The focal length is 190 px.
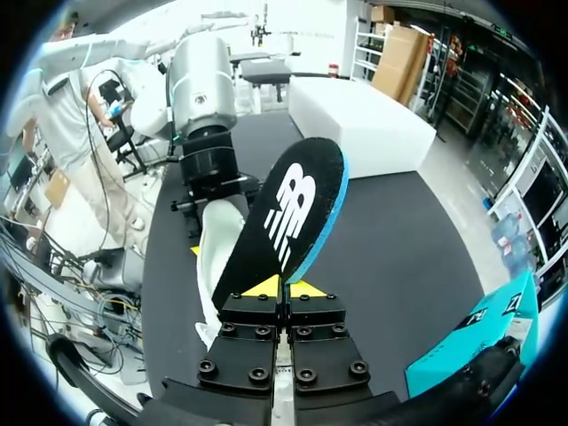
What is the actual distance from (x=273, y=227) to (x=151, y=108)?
0.301 m

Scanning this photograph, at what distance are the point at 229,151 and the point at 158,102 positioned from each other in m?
0.189

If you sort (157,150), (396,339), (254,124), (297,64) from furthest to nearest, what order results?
(157,150), (297,64), (254,124), (396,339)

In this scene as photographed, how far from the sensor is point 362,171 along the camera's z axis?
405mm

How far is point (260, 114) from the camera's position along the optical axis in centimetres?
63.0

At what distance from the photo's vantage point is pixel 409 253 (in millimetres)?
299

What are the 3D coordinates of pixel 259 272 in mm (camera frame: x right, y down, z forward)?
(-18, 44, 127)

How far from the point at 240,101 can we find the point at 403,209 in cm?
313.6

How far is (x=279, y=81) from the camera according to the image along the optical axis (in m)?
1.215

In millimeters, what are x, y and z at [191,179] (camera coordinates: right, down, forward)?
(-102, -32, 185)

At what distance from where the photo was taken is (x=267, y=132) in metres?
0.538

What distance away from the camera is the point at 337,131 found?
0.313m

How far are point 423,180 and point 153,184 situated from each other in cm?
197.4

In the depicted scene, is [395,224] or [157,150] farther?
[157,150]

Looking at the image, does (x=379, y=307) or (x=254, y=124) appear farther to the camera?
(x=254, y=124)

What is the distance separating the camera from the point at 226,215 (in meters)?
0.229

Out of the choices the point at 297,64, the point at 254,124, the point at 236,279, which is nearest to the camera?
the point at 236,279

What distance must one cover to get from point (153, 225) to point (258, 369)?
393mm

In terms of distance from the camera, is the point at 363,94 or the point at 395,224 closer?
the point at 395,224

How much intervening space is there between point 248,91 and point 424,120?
10.496 feet

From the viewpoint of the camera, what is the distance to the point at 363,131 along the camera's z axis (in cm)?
30.9

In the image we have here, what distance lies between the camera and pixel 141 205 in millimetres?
1319

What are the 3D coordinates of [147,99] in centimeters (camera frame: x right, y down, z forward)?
(-23.5, -18.7, 21.5)
